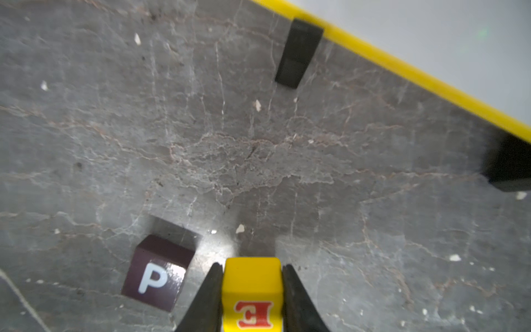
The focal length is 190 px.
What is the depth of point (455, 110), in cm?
10.6
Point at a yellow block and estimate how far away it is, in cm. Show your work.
Pixel: (253, 288)
Edge pixels: (221, 294), (283, 294)
Size in the image = 283 − 221 = 62 px
Physical size ≈ 2.5 cm
Depth = focal length × physical size / size in the image = 190 × 2.5 / 62 = 7.7 cm
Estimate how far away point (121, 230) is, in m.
0.113
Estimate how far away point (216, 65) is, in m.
0.101
